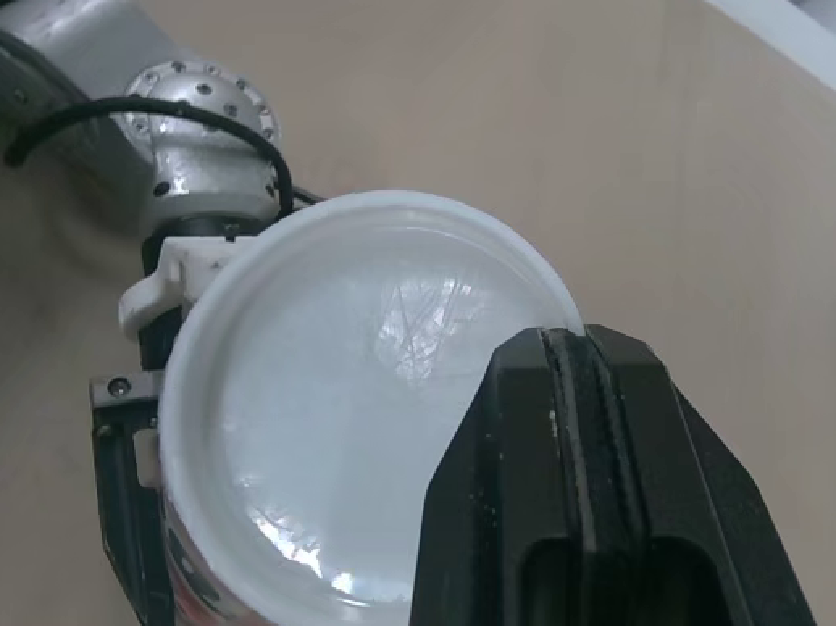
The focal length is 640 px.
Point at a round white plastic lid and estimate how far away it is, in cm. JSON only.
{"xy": [328, 363], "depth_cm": 10.5}
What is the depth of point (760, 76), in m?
0.571
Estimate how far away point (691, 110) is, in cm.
49.0
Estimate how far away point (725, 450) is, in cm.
6.9
